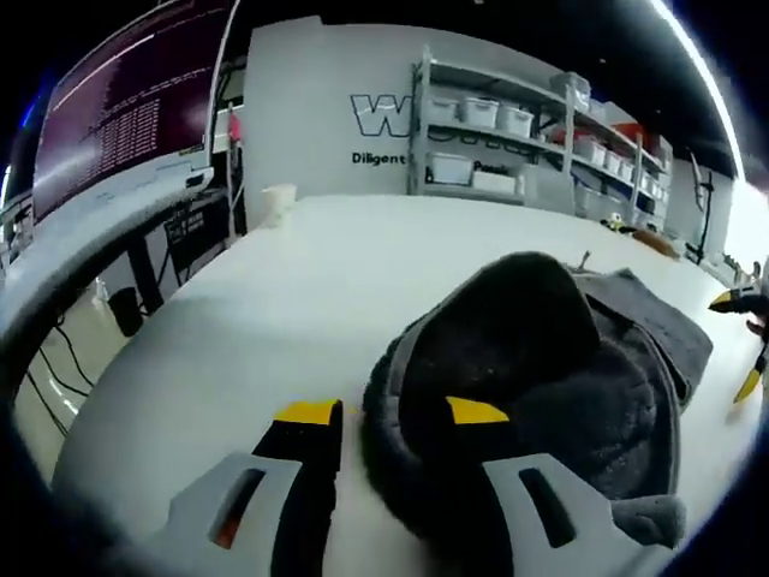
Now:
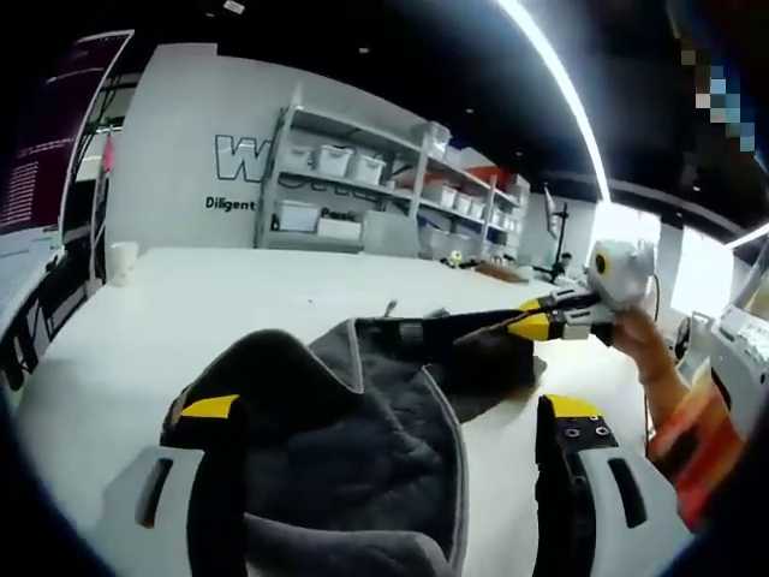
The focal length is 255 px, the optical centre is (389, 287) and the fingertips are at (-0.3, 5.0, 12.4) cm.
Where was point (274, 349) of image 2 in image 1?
[540, 275]
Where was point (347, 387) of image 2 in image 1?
[596, 331]
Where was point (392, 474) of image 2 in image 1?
[631, 435]
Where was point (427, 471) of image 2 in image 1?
[644, 436]
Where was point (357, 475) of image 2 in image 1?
[604, 436]
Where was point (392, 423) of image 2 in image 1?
[640, 375]
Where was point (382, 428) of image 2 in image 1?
[630, 381]
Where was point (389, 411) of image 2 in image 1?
[633, 363]
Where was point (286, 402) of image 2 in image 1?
[534, 344]
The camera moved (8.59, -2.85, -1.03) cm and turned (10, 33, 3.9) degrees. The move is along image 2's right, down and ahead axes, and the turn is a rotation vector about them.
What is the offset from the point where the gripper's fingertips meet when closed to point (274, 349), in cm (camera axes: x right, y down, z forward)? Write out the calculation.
In image 1: (540, 275)
Lens distortion: too large to triangulate
Depth ~ 17.0 cm
Right of the camera ~ -8.4 cm
Down from the camera ~ 4.5 cm
Offset = (right, down, depth) - fingertips = (-8.4, 4.5, 17.0) - (-0.3, 5.0, 12.4) = (-8.1, -0.5, 4.6) cm
Would closing now pinch that exact spot? no
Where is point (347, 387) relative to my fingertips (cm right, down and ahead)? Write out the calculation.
In image 1: (596, 331)
Lens distortion: too large to triangulate
Depth ~ 18.9 cm
Right of the camera ~ -3.3 cm
Down from the camera ~ 7.9 cm
Offset = (right, down, depth) - fingertips = (-3.3, 7.9, 18.9) - (-0.3, 5.0, 12.4) = (-3.0, 2.9, 6.5) cm
Would closing now pinch that exact spot? no
